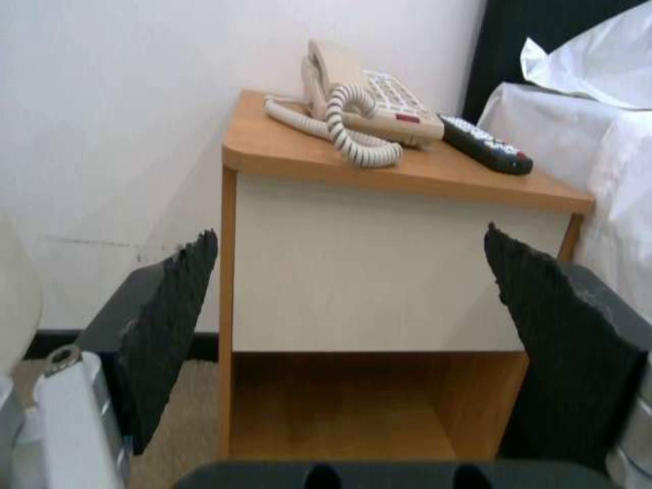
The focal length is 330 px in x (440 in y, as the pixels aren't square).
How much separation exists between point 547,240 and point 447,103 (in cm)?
33.9

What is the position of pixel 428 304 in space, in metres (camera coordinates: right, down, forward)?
(0.115, 0.050, 0.373)

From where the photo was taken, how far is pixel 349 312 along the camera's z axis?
1.169 ft

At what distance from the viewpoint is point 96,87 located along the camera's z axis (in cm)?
52.3

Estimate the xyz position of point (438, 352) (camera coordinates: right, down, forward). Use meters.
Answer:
(0.138, 0.099, 0.408)

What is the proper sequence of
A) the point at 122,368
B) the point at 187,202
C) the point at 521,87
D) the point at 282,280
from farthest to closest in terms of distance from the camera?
1. the point at 187,202
2. the point at 521,87
3. the point at 282,280
4. the point at 122,368

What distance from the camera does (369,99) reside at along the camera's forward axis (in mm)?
311

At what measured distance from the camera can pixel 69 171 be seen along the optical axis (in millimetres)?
559

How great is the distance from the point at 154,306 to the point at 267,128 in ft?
0.96

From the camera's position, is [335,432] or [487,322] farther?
[335,432]

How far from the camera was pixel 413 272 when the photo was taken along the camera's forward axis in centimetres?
35.1

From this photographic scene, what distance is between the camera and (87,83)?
519mm

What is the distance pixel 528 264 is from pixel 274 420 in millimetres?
541

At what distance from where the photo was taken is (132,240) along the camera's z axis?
0.62 meters

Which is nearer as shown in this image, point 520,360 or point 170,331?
point 170,331

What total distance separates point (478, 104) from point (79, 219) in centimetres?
74.2

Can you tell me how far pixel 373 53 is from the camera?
1.906ft

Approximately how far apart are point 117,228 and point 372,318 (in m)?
0.51

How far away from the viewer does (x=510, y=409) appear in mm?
464

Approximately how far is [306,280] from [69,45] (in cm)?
47.9

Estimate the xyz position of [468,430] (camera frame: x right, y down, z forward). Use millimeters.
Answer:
(234, 228, 541)

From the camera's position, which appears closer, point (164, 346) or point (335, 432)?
point (164, 346)

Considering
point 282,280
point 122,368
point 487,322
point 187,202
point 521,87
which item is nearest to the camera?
point 122,368
